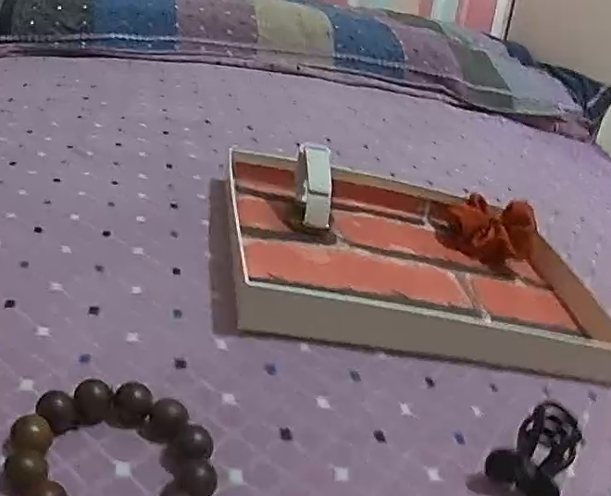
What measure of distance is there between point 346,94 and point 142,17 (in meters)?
0.424

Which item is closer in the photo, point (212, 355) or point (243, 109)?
point (212, 355)

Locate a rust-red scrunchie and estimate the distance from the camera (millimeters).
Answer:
(491, 229), 549 millimeters

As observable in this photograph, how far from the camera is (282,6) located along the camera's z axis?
1.178 m

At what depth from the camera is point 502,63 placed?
4.764 ft

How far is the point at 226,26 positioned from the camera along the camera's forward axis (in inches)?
43.45

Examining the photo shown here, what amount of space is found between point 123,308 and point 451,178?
53.5 centimetres

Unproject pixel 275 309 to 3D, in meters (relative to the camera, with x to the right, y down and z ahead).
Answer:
(-0.018, 0.037, 0.345)

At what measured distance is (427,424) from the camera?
0.317 meters

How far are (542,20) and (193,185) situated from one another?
5.360 ft

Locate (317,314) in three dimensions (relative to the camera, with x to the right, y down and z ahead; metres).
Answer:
(0.007, 0.040, 0.350)

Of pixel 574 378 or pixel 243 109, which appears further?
pixel 243 109

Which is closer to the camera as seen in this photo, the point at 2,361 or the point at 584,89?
the point at 2,361

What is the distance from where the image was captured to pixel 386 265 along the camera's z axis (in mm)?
478

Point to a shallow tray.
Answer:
(420,326)

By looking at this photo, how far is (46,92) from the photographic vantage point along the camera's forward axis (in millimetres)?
760

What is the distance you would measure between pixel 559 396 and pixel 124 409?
12.15 inches

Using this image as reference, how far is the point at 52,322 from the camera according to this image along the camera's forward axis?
31.4cm

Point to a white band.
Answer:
(313, 188)

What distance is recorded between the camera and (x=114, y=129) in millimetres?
644
